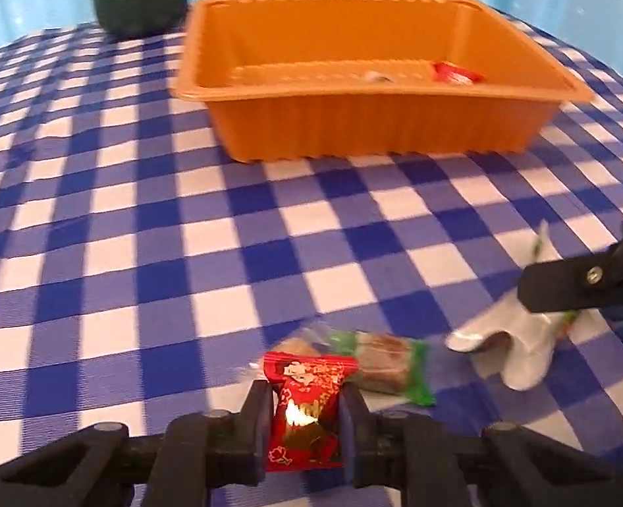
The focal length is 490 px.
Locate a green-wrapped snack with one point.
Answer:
[386, 360]

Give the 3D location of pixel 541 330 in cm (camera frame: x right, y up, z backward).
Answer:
(9.2, -3.0, -18.1)

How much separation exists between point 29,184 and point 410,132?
262 millimetres

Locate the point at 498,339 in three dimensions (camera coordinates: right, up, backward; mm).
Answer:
(84, -38, -206)

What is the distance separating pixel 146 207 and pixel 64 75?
28.2 cm

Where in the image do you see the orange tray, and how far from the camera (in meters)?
(374, 136), 0.307 meters

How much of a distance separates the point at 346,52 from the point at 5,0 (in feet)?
2.527

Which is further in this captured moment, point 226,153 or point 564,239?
point 226,153

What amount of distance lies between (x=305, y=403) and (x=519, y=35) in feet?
1.174

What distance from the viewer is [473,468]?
0.086 meters

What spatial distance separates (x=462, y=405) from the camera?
0.615 ft

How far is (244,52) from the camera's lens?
0.417 meters

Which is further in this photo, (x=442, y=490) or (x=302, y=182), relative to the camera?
(x=302, y=182)

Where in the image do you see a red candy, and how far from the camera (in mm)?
(306, 409), 140 mm

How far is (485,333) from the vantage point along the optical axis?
0.194 meters

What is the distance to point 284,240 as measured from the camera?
260 millimetres

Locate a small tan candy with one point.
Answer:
(297,345)

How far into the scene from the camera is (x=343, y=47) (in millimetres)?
427

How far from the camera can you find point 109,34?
1.760 feet

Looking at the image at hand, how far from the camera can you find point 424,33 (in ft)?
1.403

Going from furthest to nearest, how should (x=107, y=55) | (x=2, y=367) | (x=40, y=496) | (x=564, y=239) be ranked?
1. (x=107, y=55)
2. (x=564, y=239)
3. (x=2, y=367)
4. (x=40, y=496)
